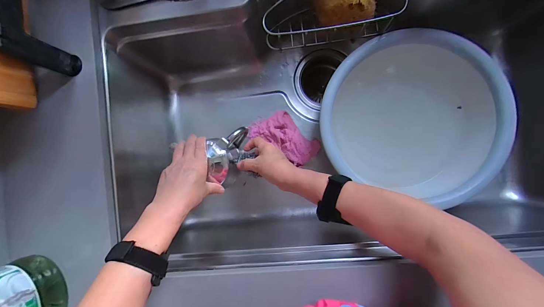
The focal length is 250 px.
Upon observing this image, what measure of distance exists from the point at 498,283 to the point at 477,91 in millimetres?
416

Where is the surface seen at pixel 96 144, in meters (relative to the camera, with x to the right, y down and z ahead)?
(-0.269, -0.013, 0.386)

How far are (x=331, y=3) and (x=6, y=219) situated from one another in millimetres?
618

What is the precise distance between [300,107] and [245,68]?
0.17 meters

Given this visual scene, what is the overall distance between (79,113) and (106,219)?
6.65 inches

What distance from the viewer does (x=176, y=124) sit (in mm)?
581

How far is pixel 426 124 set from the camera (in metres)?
0.58

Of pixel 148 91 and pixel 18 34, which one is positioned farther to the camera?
pixel 148 91

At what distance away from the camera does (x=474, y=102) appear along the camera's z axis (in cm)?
48.4

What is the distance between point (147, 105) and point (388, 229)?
1.562 feet

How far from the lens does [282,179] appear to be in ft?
1.32

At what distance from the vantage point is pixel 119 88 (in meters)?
0.43

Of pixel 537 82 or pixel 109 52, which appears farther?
pixel 537 82

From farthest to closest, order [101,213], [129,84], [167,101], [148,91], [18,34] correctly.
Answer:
[167,101], [148,91], [129,84], [101,213], [18,34]

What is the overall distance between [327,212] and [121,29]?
17.16 inches

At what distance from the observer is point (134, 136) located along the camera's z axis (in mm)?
461

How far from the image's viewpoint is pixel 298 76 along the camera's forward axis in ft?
1.93

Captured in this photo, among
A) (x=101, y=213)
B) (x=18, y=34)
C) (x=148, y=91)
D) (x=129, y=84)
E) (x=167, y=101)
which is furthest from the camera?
(x=167, y=101)

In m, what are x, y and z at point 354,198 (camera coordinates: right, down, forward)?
(0.107, 0.058, 0.326)

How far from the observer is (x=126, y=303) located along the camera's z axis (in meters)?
0.26

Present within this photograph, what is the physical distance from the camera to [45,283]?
0.37 meters

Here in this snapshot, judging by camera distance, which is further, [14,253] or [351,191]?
[14,253]

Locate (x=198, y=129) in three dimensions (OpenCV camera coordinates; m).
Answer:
(-0.172, -0.056, 0.589)
